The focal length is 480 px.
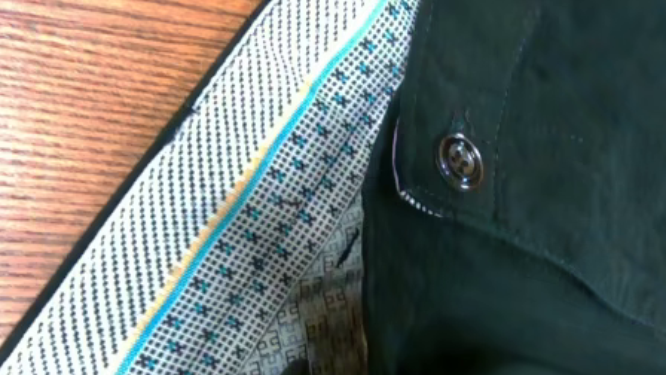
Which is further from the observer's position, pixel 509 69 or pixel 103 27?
pixel 509 69

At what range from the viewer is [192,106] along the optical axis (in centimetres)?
10.9

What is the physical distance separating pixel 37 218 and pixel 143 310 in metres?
0.028

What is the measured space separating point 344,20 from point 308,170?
0.036m

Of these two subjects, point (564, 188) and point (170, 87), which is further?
point (564, 188)

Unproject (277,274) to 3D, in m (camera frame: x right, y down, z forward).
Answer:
(-0.013, 0.020, 0.112)

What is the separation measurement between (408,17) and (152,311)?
9.1 centimetres

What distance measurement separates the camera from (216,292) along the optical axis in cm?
10.9

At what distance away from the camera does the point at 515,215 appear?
0.128 meters

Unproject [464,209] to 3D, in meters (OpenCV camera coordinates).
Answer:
(0.034, 0.006, 0.124)

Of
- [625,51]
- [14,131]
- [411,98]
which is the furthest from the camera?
[625,51]

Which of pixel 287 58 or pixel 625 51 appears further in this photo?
pixel 625 51

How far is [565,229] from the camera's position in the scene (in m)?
0.134

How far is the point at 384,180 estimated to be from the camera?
0.393 ft

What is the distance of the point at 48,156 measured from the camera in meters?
0.100

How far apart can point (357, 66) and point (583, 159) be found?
7.5 cm

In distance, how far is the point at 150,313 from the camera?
0.345 feet

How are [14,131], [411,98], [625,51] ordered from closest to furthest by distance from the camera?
[14,131] → [411,98] → [625,51]

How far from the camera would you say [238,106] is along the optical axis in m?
0.110

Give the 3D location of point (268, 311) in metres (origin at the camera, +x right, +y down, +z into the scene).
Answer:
(-0.015, 0.028, 0.111)

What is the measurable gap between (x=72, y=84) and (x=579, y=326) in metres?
0.144

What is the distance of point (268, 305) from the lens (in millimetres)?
111
